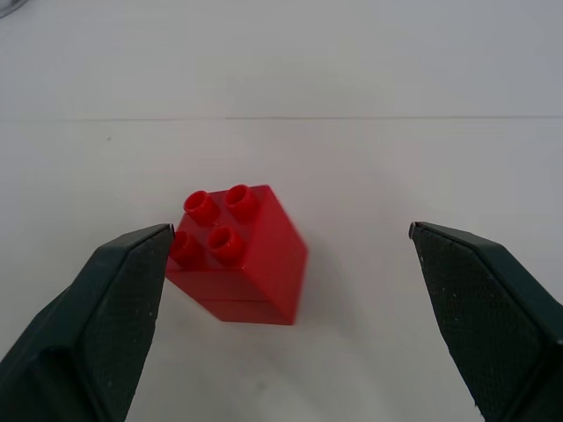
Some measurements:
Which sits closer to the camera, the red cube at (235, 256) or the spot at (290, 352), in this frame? The red cube at (235, 256).
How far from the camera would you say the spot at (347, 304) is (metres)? 0.135 metres.
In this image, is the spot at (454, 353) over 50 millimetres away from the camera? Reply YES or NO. YES.
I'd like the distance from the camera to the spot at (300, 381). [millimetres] 120 millimetres.
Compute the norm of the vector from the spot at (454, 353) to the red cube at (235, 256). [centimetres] 6.3 centimetres.
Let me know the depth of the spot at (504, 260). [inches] 2.7 inches.
